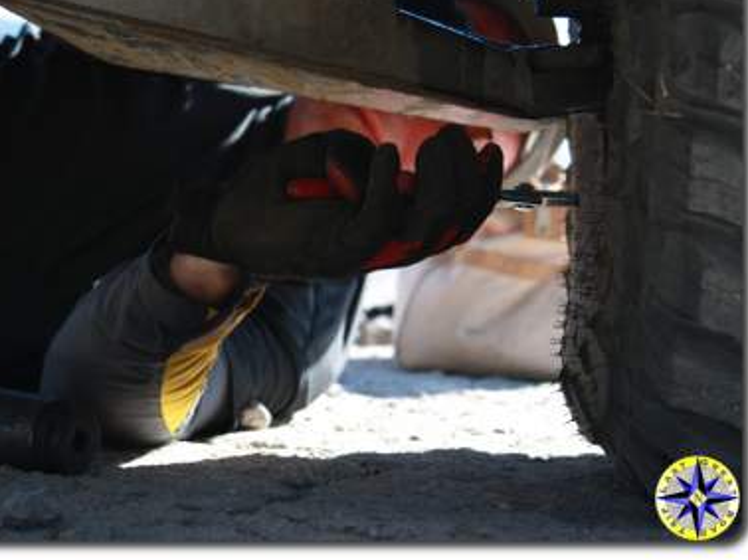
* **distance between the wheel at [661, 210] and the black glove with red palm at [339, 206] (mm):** 201
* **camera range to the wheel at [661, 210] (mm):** 1023
